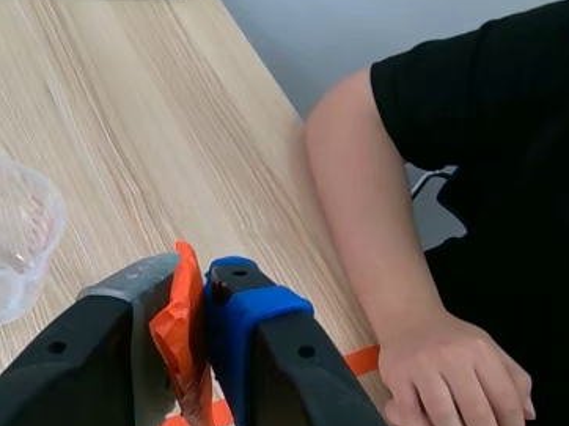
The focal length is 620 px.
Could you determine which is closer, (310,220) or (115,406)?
(115,406)

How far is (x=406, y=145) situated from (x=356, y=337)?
0.643 ft

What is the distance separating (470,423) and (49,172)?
38.3 cm

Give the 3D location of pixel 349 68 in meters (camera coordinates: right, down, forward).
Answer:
(0.096, -0.213, 0.941)

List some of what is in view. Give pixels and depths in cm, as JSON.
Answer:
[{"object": "orange tag", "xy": [173, 332], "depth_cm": 10.5}]

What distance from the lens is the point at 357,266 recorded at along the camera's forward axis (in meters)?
0.54

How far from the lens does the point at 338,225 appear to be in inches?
22.23

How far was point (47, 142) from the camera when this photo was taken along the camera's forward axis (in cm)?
53.6

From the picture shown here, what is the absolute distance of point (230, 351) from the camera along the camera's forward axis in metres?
0.11

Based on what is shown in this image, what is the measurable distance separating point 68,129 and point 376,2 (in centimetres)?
49.4

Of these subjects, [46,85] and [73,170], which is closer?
[73,170]

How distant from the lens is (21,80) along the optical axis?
0.57 meters

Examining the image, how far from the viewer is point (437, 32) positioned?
0.88m

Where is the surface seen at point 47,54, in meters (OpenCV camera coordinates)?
(-0.232, -0.155, 0.606)

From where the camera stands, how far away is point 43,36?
61.9 cm

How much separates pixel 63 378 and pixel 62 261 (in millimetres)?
410

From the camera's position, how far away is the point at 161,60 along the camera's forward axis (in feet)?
2.18

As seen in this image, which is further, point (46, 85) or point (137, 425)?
point (46, 85)
